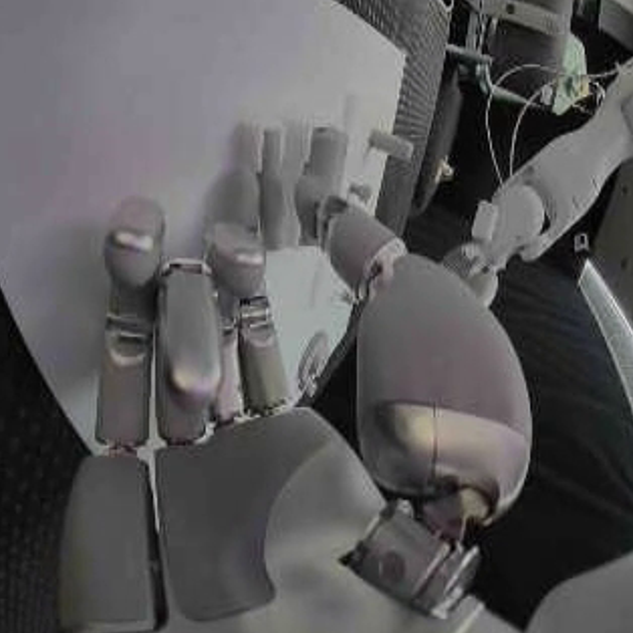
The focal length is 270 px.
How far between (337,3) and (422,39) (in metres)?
0.288

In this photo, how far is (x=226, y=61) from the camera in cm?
8.9

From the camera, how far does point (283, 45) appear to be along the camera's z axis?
110 millimetres

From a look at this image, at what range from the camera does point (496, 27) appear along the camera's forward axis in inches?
29.34

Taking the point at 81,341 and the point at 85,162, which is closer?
the point at 85,162

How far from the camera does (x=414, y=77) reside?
33.0 cm

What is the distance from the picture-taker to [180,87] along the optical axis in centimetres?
7.8

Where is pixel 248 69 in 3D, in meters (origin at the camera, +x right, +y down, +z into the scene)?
(-0.030, -0.091, 0.100)

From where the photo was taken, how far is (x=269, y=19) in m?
0.094

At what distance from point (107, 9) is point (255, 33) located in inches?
2.72

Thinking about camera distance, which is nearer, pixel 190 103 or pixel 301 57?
pixel 190 103

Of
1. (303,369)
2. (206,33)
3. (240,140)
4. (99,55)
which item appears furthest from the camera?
(303,369)

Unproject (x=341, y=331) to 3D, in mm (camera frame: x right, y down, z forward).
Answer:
(43, 21, 466)

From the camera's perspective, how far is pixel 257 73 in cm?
10.5

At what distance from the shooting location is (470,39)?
744 mm

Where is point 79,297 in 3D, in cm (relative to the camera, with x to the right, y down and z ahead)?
(-9.0, -0.2, 7.8)

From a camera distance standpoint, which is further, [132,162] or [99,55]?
[132,162]

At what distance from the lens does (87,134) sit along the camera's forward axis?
58 millimetres

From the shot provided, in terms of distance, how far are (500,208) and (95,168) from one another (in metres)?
0.479

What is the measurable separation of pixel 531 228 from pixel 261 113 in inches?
15.98

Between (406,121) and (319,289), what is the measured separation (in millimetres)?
269

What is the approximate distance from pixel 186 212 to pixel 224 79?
5.1cm

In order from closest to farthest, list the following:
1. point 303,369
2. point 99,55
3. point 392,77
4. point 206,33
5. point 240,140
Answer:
point 99,55 → point 206,33 → point 240,140 → point 392,77 → point 303,369
